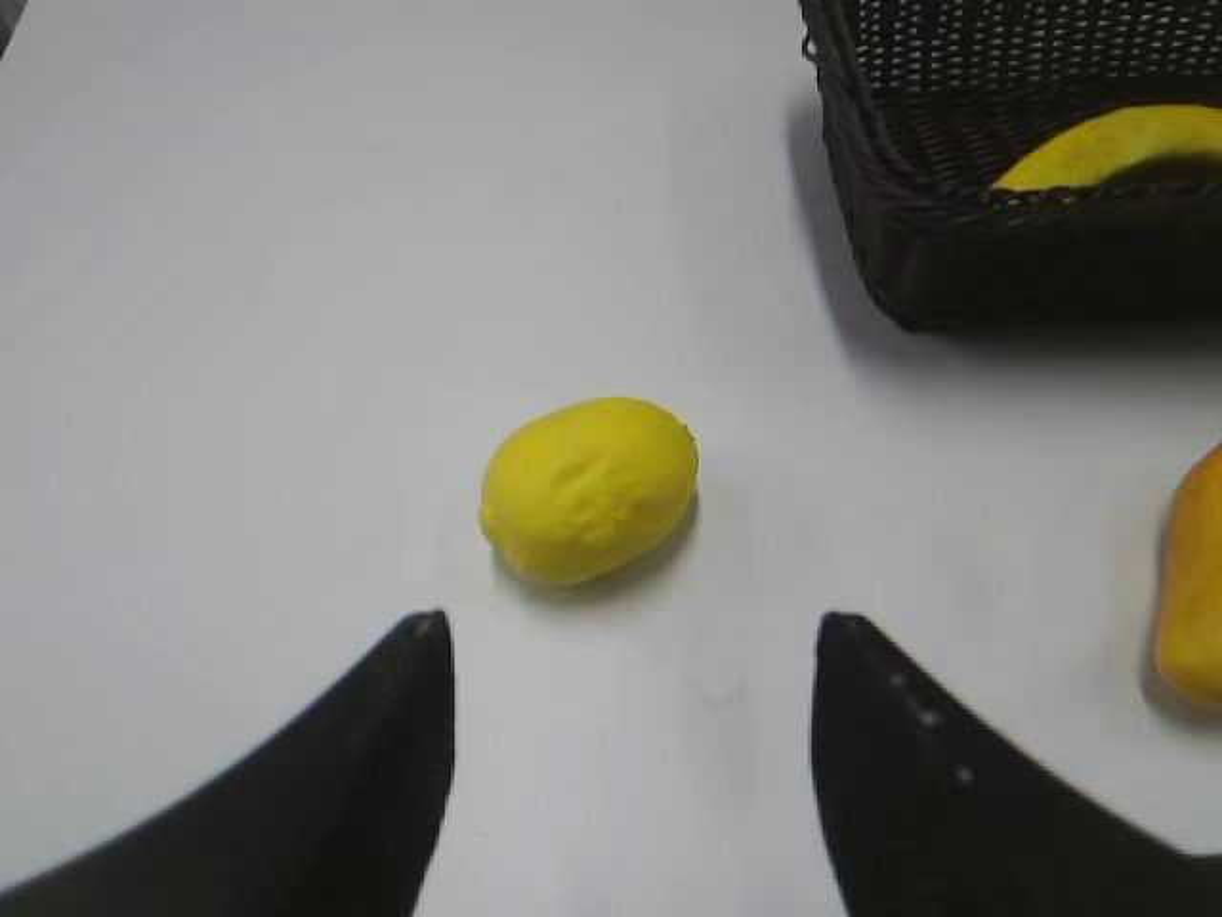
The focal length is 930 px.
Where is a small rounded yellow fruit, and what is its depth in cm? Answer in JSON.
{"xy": [589, 490], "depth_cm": 32.4}
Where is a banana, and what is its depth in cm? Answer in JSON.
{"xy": [1116, 149], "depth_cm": 40.7}
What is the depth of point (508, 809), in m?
0.320
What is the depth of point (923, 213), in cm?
34.6
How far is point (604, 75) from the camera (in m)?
0.522
